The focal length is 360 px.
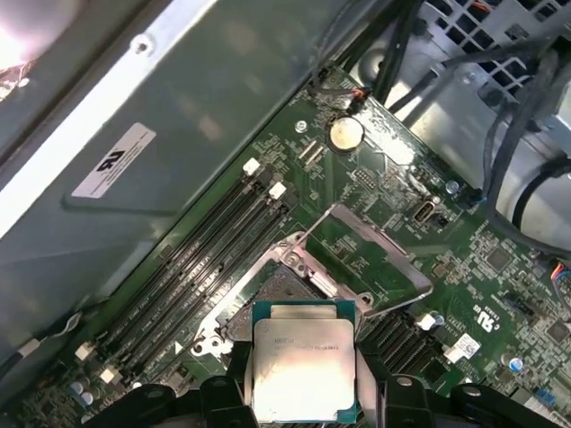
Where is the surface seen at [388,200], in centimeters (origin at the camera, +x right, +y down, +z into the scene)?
(6.4, -0.8, 22.2)

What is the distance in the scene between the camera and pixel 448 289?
8.70 inches

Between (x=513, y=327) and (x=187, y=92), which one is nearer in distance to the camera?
(x=187, y=92)

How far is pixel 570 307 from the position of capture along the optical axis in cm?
21.6

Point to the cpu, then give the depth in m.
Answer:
(303, 369), 0.148 m

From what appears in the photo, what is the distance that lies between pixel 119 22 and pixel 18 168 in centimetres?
3.7

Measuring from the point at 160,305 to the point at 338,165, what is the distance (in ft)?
0.463

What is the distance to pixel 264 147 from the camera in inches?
8.79

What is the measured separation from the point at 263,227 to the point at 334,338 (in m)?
0.090

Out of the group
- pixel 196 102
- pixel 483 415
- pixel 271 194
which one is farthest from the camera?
pixel 271 194

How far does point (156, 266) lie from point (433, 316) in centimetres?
17.4

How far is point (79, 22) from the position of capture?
72mm

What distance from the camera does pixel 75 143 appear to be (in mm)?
75

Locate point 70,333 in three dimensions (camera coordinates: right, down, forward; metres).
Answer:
(-0.132, 0.073, 0.216)

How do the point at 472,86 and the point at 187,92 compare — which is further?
the point at 472,86

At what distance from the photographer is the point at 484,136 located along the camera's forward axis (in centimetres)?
23.5

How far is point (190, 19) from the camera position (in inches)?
2.94

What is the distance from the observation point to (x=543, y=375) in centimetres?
21.9
